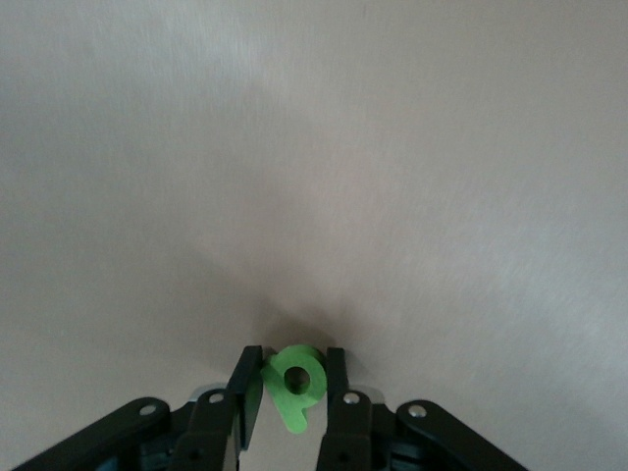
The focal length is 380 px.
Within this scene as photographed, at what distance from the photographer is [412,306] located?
0.156 meters

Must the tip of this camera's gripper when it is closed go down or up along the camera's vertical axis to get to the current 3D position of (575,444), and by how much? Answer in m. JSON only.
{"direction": "down", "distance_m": 0.025}

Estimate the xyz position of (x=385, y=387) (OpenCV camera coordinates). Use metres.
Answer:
(0.029, 0.062, 0.160)

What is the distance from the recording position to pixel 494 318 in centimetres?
15.5

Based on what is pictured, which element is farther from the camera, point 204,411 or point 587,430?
point 587,430

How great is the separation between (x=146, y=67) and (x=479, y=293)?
6.38 inches

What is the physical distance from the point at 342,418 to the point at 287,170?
0.093 metres

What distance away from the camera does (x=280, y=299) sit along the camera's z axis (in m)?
0.158

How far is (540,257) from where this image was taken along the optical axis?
15.2 cm

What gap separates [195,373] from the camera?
163 mm

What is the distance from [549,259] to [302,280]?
0.100m

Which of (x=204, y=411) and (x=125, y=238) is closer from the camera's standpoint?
(x=204, y=411)

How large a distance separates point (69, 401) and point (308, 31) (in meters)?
0.187

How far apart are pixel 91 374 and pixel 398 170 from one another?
15.8cm

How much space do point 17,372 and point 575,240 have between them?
0.243 meters

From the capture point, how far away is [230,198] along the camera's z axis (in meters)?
0.155

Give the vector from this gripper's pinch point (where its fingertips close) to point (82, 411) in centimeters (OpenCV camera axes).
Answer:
(-9.3, 1.4, 0.3)

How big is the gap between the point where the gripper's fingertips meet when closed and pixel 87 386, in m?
0.090

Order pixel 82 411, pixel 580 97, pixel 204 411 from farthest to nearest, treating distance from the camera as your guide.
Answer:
pixel 82 411
pixel 580 97
pixel 204 411

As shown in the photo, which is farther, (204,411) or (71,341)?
(71,341)

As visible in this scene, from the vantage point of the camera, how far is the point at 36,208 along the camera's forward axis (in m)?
0.158

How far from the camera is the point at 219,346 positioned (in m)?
0.161

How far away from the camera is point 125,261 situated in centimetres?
15.9

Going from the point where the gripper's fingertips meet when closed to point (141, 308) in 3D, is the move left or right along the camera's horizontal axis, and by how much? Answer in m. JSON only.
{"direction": "left", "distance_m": 0.064}

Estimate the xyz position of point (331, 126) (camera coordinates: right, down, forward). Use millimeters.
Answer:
(6, -45, 150)

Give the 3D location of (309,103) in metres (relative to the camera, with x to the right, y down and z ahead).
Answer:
(-0.003, -0.054, 0.149)

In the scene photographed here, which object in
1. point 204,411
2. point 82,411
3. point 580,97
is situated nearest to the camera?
point 204,411
